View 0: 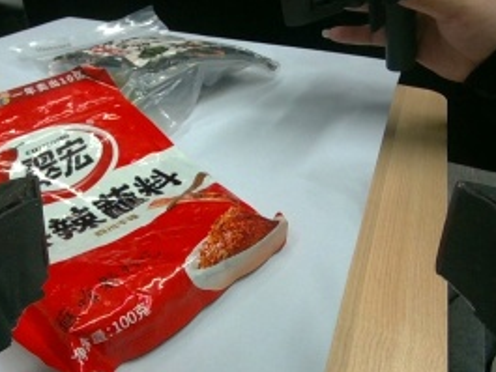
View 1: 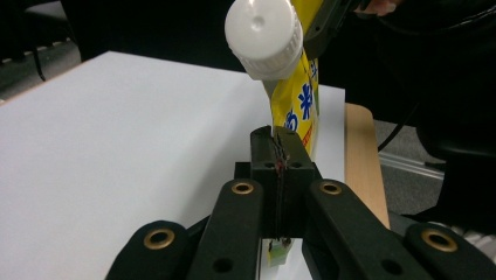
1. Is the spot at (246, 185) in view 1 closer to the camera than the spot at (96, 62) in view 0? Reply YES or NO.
YES
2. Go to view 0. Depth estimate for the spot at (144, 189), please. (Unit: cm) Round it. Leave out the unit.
25
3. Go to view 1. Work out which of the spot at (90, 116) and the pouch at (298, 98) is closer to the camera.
pouch at (298, 98)
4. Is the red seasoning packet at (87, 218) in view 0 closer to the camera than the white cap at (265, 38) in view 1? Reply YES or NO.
NO
